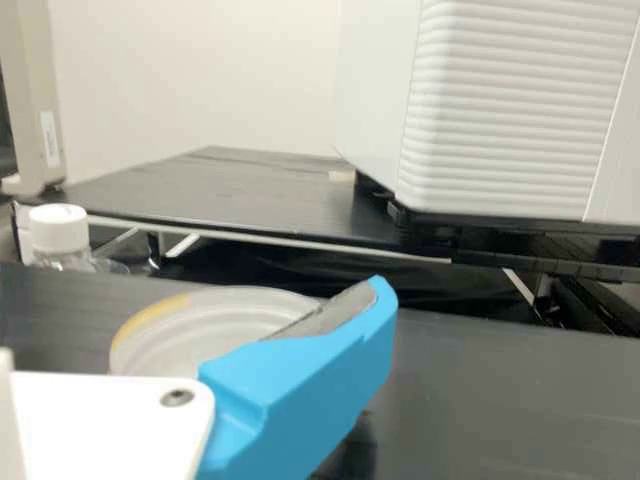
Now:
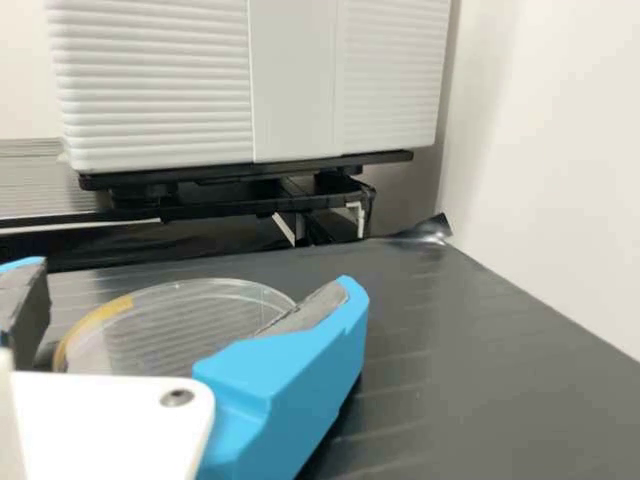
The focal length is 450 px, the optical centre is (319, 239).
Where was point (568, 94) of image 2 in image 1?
out of view
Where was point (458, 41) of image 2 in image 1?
out of view
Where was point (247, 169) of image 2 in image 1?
[562, 226]
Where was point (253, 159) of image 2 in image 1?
[582, 218]
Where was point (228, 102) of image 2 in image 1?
[576, 156]
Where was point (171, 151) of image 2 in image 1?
[502, 200]
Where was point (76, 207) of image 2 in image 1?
[373, 234]
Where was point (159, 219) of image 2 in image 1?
[450, 260]
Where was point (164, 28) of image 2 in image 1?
[535, 77]
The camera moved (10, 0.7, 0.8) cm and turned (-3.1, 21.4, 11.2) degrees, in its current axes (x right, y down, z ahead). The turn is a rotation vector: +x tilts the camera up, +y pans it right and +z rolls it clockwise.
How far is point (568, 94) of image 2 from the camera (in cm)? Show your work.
Match in image 1: out of view, so can't triangulate
Depth by eye ≈ 33.5 cm
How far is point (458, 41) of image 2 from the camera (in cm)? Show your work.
Match in image 1: out of view, so can't triangulate
Depth by eye ≈ 41.4 cm
